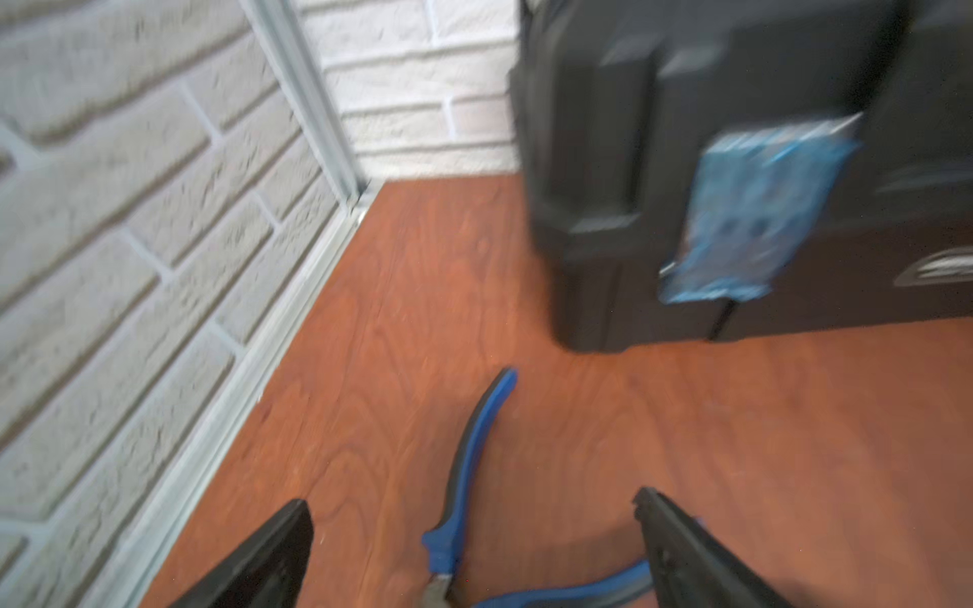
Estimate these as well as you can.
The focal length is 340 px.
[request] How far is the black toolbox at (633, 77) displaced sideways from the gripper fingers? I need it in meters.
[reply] Around 0.048 m right.
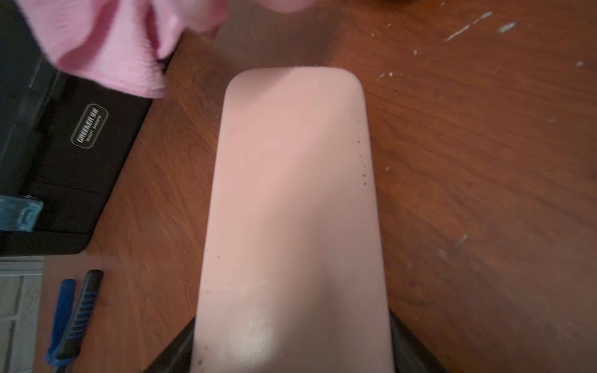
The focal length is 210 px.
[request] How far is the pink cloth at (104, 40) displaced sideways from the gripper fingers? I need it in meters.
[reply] Around 0.101 m left.
